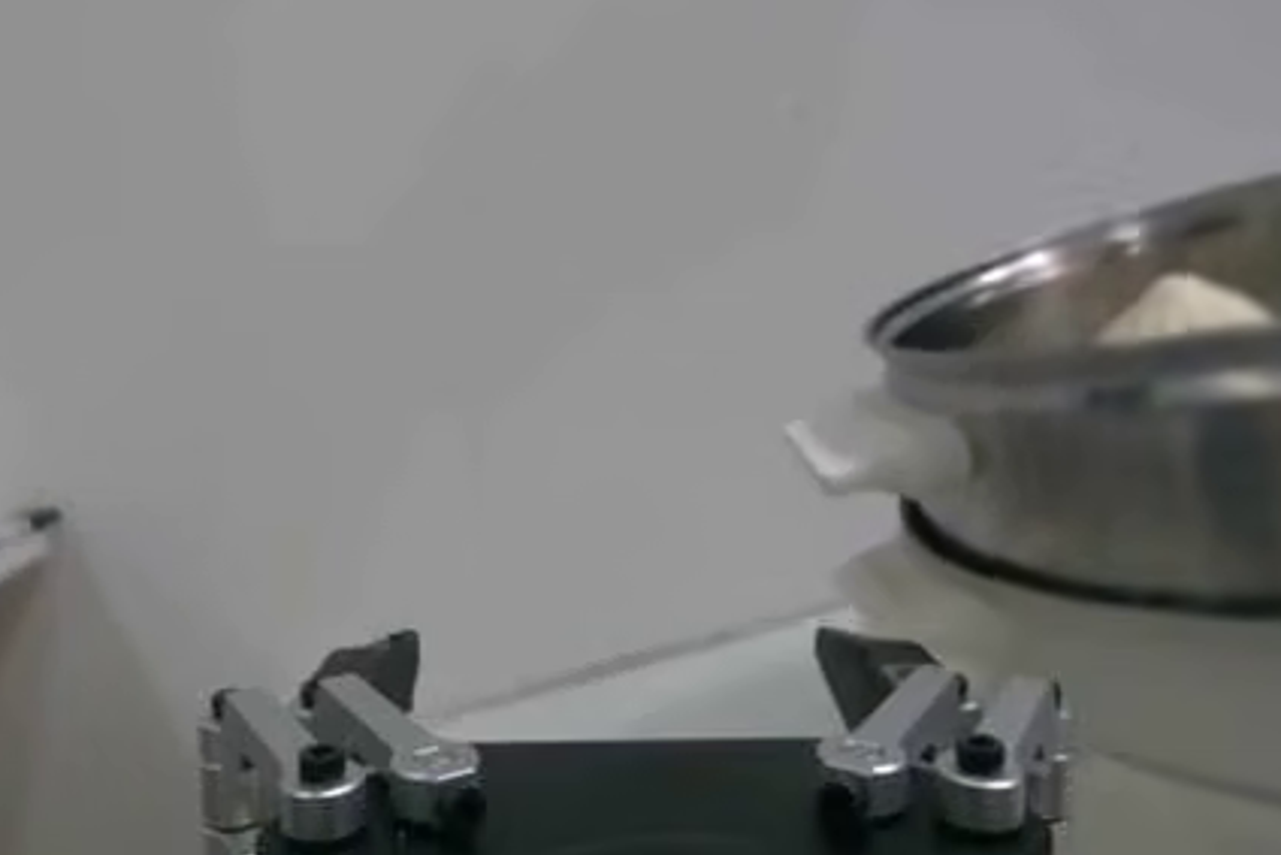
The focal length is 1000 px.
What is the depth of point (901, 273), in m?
0.628
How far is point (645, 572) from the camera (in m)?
0.664
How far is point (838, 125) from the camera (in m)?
0.609
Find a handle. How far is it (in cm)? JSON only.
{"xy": [871, 445], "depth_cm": 31.8}
